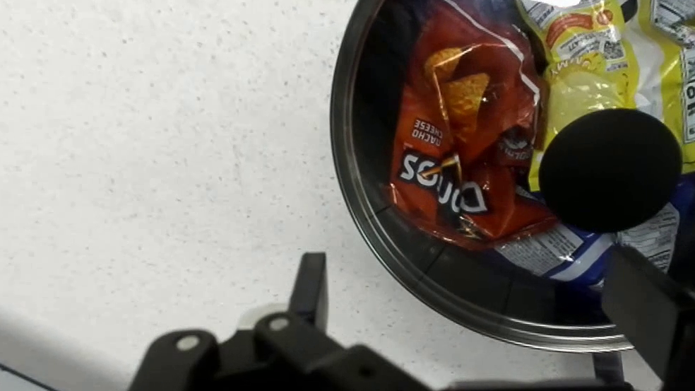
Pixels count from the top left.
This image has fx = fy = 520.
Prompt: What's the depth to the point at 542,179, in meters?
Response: 0.229 meters.

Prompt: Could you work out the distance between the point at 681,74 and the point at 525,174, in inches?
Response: 3.7 inches.

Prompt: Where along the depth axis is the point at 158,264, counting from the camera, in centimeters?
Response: 45.5 centimeters.

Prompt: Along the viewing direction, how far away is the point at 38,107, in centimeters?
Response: 41.7 centimeters.

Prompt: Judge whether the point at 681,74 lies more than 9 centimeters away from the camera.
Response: Yes.

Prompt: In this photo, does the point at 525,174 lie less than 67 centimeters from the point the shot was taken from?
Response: Yes.

